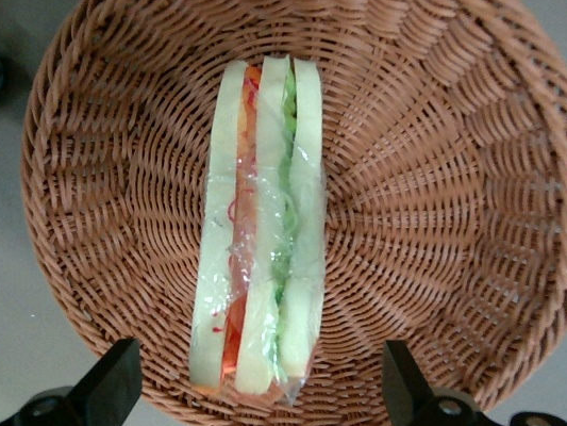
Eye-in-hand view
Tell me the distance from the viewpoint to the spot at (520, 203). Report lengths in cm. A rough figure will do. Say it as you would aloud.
twenty centimetres
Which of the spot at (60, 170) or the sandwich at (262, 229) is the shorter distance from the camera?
the sandwich at (262, 229)
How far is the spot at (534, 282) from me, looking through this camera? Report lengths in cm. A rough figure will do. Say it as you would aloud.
twenty centimetres
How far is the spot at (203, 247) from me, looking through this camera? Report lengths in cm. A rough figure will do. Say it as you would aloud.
sixteen centimetres
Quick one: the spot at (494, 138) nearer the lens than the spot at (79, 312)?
yes
